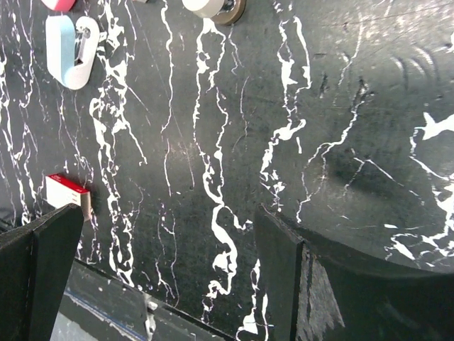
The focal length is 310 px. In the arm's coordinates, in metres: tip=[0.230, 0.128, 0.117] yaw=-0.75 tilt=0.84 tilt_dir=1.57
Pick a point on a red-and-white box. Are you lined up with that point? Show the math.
Red-and-white box: pixel (64, 192)
Going straight down, the gripper lands at: (254, 163)
Gap right in the picture ≈ -0.228 m
Gap up in the picture ≈ -0.068 m
Picture right, in the arm's axes = (cos(yaw), sin(yaw)) = (cos(-0.75), sin(-0.75)) = (0.732, -0.682)
Picture up, in the arm's axes = (-sin(yaw), cos(yaw)) = (0.682, 0.732)
Move = gap right · picture right + gap up · picture up = -0.228 · (0.732, -0.682) + (-0.068) · (0.682, 0.732) = (-0.213, 0.106) m
New position = tip + move = (0.230, 0.128) + (-0.213, 0.106) = (0.017, 0.234) m
Length of the move = √((-0.213)² + 0.106²) = 0.238 m
Lined up (within 0.02 m)? 0.238 ≥ 0.02, so no
